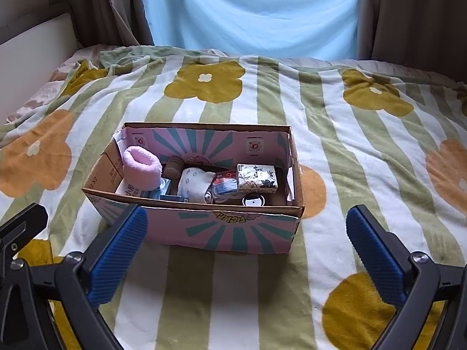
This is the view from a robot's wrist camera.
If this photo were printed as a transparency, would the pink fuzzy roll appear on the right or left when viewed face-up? left
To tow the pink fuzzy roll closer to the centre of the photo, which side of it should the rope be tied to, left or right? right
